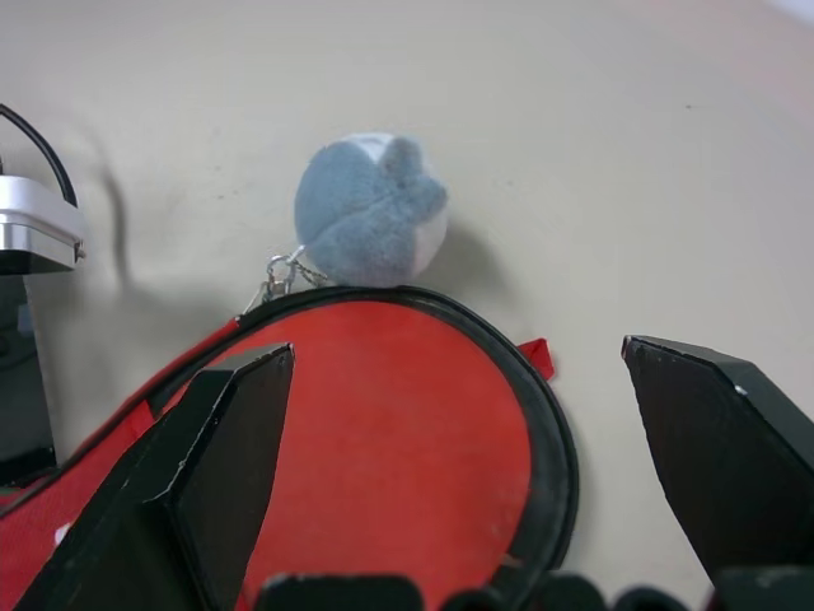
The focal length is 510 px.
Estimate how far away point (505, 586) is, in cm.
18.8
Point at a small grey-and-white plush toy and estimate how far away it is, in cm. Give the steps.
Position in the image: (369, 204)
Opposite edges: (371, 134), (371, 285)
Span in the image = 285 − 134 = 151 px
True span ≈ 6.9 cm
Distance from the camera = focal length × true span ÷ span in the image = 510 × 6.9 ÷ 151 = 23.3 cm
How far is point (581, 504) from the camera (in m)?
0.22
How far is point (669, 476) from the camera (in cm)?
8.4
